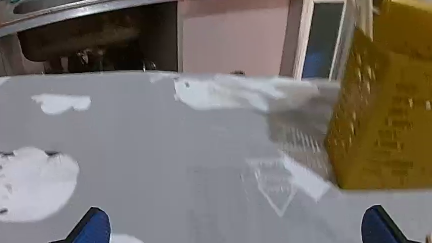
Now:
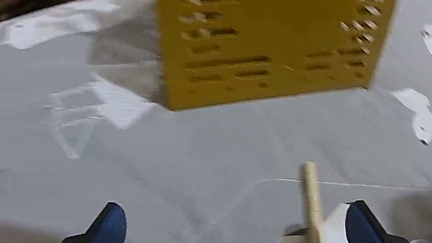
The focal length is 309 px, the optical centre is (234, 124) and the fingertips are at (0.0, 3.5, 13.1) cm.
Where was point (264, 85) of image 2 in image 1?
[402, 180]
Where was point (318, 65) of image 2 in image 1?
out of view
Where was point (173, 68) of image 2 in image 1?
[358, 162]
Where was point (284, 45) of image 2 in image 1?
[422, 157]
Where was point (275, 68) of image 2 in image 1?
[412, 170]
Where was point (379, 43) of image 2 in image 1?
out of view
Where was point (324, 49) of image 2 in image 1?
out of view
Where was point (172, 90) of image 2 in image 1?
[351, 176]
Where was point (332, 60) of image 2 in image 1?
out of view
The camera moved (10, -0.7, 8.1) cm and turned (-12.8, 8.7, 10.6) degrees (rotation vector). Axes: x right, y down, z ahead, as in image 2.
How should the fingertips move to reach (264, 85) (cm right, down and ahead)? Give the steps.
Match in image 1: (402, 180)
Lens distortion: too large to triangulate
Depth by eye: about 19.8 cm
Right of the camera = (x - centre x) * depth / focal length = (264 - 234) * 19.8 / 309 = 1.9 cm
Down from the camera = (y - centre y) * depth / focal length = (85 - 124) * 19.8 / 309 = -2.5 cm
From the fingertips = (right, down, depth) - fingertips = (1.9, -2.5, 19.8) - (0.0, 3.5, 13.1) = (1.9, -6.0, 6.7) cm
If I closed now, would that point be between the fingertips? no
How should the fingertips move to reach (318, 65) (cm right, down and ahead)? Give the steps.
Match in image 1: out of view, so can't triangulate
Depth by eye: about 19.6 cm
Right of the camera: about 5.5 cm
Down from the camera: about -3.9 cm
From the fingertips = (right, down, depth) - fingertips = (5.5, -3.9, 19.6) - (0.0, 3.5, 13.1) = (5.5, -7.4, 6.5) cm
If I closed now, would that point be between the fingertips? no
